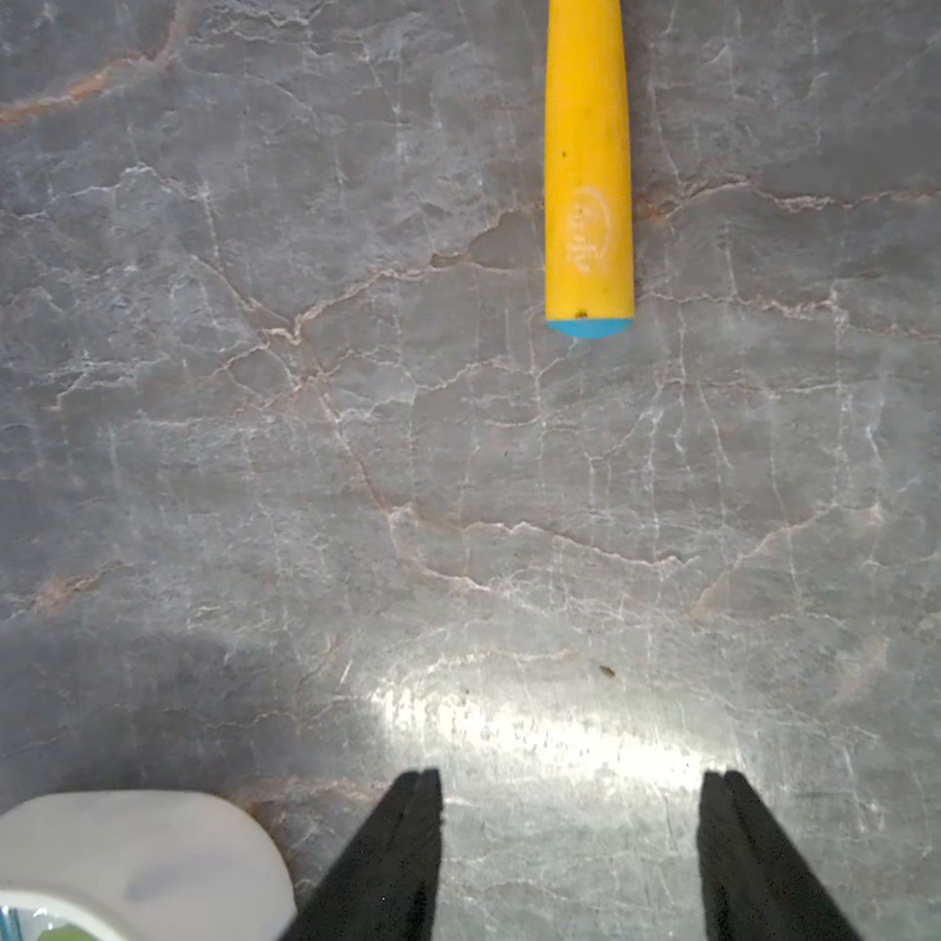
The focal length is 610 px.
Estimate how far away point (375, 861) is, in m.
0.073
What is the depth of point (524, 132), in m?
0.184
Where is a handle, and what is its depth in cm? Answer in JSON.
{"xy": [586, 48], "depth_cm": 15.4}
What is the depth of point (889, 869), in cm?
19.8
